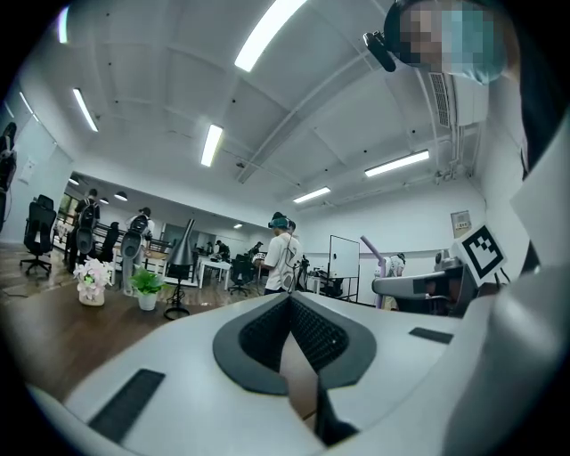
I'm trying to tell which is farther from the camera, the spot at 302,232 or the spot at 180,263.
The spot at 302,232.
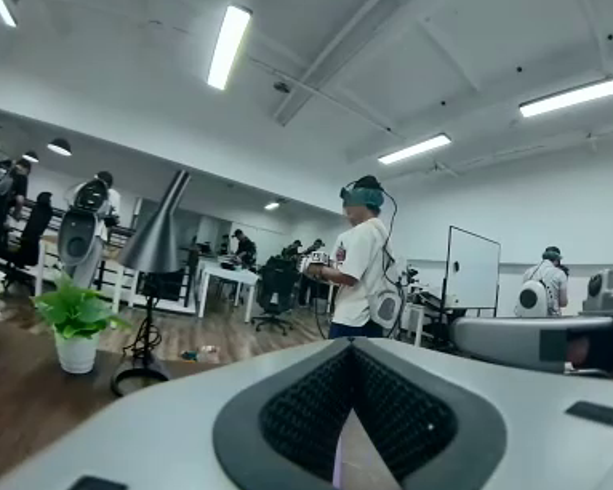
I'm trying to tell which is farther from the camera, the spot at 170,116 or the spot at 263,249.
The spot at 263,249.
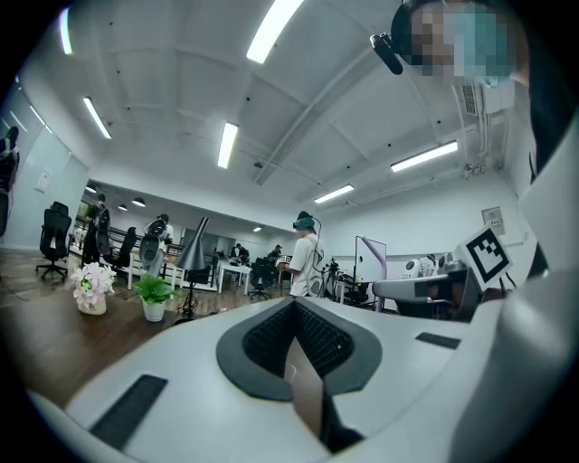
I'm trying to tell which is farther from the camera, the spot at 280,146 or the spot at 301,243.
The spot at 280,146.
